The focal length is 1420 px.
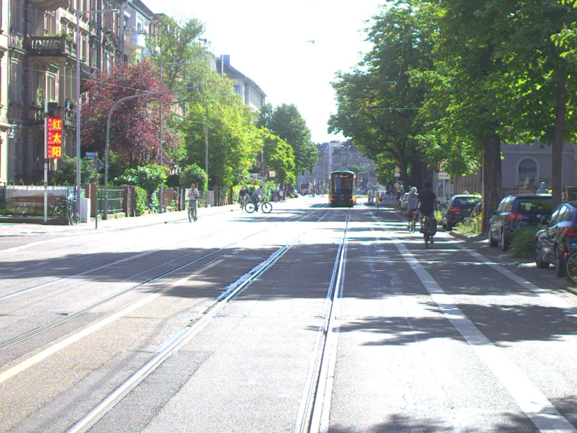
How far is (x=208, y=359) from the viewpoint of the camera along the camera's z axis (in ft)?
41.3

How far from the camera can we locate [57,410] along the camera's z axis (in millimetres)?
9651

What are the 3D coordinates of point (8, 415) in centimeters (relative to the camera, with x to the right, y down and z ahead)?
(-187, 132, 951)

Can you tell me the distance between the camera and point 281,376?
37.4 feet

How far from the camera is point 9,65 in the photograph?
6904cm

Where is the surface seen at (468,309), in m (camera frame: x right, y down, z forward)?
(2.37, 1.21, 18.56)

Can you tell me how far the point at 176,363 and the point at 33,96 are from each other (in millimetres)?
63409

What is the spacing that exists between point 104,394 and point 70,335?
404cm

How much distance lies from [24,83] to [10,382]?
6237 centimetres

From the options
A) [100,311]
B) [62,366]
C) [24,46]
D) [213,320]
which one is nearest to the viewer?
[62,366]

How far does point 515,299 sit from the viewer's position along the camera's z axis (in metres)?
20.7

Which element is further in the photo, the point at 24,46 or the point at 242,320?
the point at 24,46

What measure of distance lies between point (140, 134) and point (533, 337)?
211 feet

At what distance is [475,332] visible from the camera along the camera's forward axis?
50.7 ft

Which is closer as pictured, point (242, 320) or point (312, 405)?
point (312, 405)

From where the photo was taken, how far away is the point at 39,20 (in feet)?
245

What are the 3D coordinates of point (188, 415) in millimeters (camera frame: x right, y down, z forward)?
(-686, 1346, 9687)

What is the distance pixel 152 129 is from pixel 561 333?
63886mm

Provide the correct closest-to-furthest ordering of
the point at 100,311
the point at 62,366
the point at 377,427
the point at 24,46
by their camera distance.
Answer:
the point at 377,427 < the point at 62,366 < the point at 100,311 < the point at 24,46

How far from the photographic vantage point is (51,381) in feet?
36.1

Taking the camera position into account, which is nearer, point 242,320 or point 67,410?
point 67,410

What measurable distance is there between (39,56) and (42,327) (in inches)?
2406

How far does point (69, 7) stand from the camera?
258 feet
